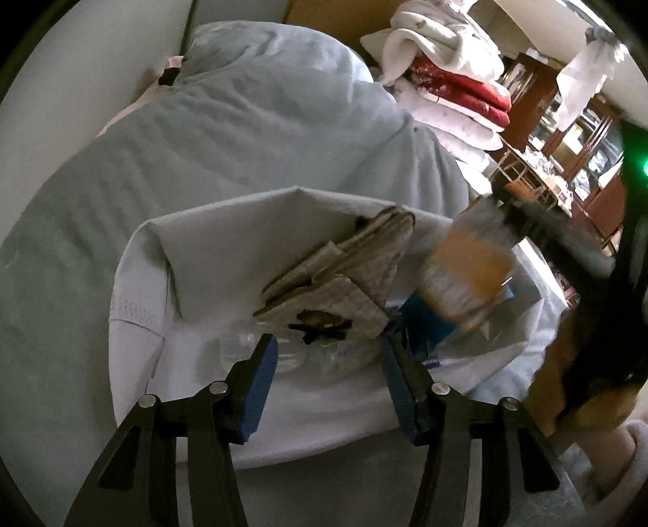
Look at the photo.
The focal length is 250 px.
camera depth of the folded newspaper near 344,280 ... 16 cm
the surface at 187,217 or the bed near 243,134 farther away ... the bed near 243,134
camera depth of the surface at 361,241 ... 16 cm
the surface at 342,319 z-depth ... 17 cm
